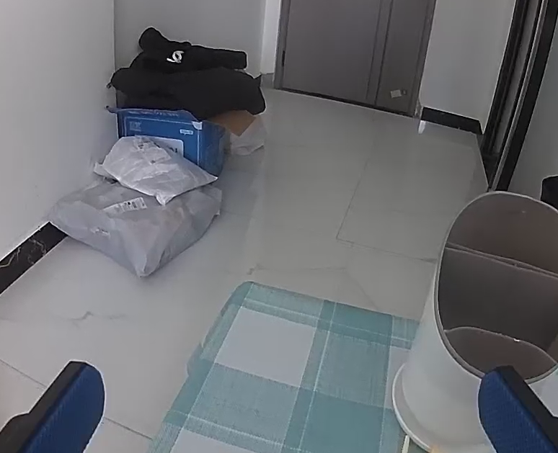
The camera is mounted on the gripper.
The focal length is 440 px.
- Tell me the distance from the viewpoint to the white utensil holder.
- Roughly 29 centimetres from the viewpoint.
- What's the spatial distance between pixel (368, 83) and pixel (306, 202)?
- 131 centimetres or so.
- Is there a teal checked tablecloth in this image?
- Yes
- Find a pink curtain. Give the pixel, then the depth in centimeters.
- I can't find the pink curtain in this picture.
- Point to the blue box, then give the depth in centimeters.
- (174, 129), 130 centimetres
